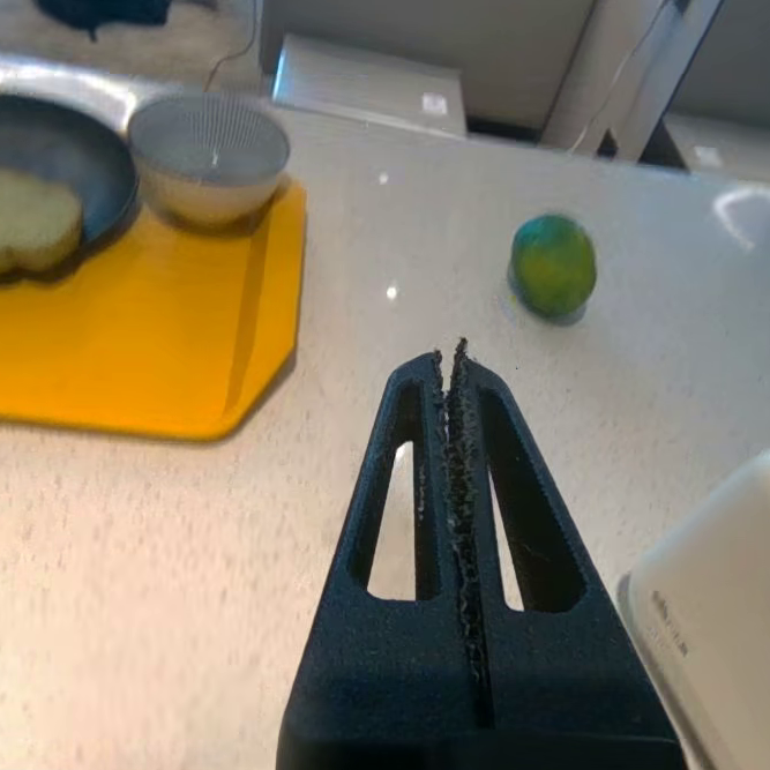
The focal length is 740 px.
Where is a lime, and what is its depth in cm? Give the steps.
Pixel: (550, 244)
Edge pixels: (554, 215), (554, 316)
Size in pixels = 316 - 215 = 101 px
True size ≈ 7.7 cm
Distance from the camera = focal length * true size / size in pixels = 740 * 7.7 / 101 = 56.4 cm
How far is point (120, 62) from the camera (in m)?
2.074
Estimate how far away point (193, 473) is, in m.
0.431
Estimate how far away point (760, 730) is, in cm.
33.7
